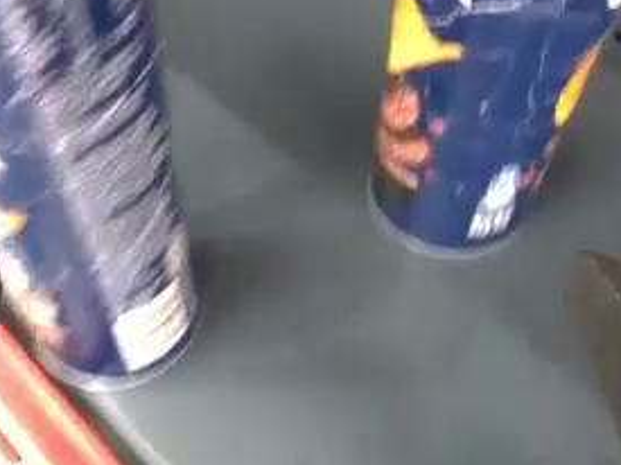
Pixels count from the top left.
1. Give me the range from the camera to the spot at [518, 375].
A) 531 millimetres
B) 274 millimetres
B)
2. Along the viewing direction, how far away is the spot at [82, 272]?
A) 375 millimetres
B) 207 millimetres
B)
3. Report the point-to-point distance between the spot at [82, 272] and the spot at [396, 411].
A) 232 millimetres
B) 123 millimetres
B)
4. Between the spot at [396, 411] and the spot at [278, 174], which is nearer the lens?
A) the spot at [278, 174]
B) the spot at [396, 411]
B)
